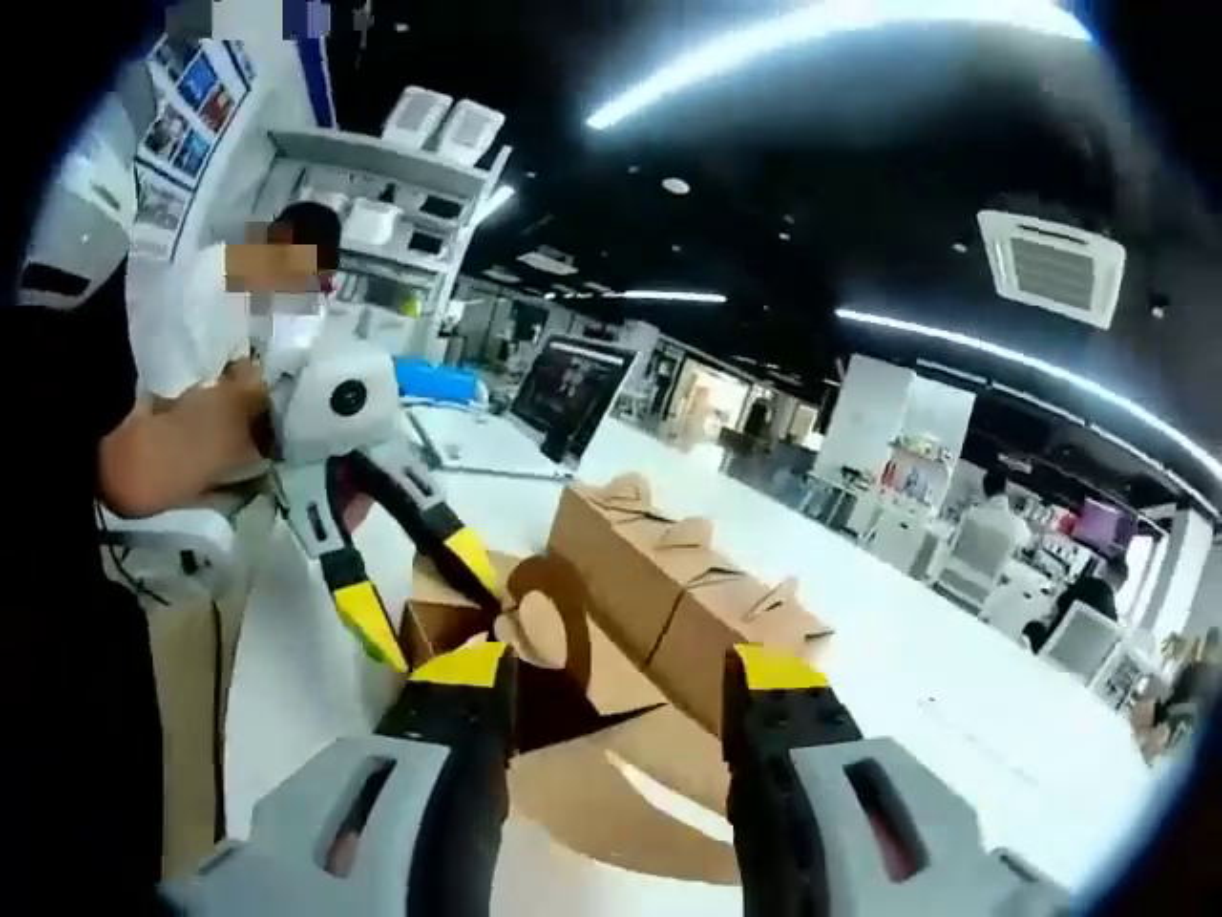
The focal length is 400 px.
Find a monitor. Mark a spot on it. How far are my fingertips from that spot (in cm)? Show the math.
Where the fingertips would meet: pixel (653, 625), depth: about 12.8 cm
Monitor: pixel (575, 381), depth: about 79.1 cm
Forward = object depth - fingertip depth = 79.1 - 12.8 = 66.3 cm
Right of the fingertips: about -10.0 cm
Down from the fingertips: about -21.6 cm
Straight-line distance = sqrt(forward^2 + right^2 + down^2) = sqrt(66.3^2 + (-10.0)^2 + (-21.6)^2) = 70.4 cm
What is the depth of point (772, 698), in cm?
7.3
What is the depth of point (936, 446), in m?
2.93
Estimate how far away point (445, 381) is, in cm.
100.7
